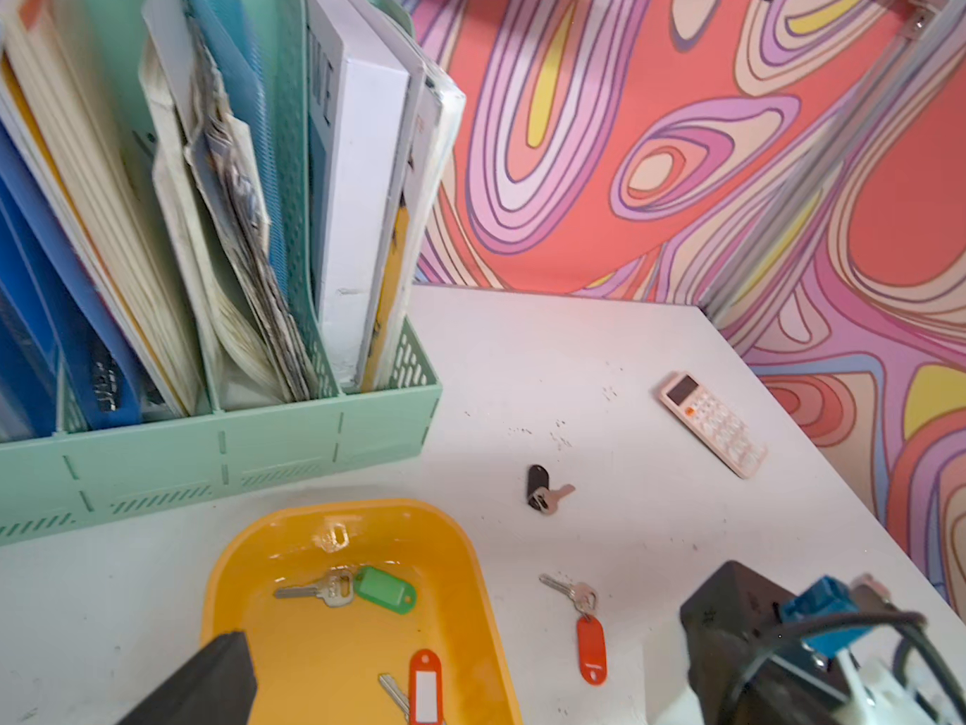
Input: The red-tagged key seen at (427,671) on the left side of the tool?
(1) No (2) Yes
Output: 2
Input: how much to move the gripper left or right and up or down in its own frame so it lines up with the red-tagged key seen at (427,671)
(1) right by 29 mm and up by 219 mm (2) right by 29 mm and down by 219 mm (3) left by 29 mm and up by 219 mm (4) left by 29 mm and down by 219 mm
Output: 4
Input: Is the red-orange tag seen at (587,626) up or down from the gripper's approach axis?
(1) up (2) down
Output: 2
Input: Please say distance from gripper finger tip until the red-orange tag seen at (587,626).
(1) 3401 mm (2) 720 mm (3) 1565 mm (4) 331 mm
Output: 4
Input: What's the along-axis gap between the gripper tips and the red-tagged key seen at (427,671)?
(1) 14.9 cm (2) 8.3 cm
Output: 1
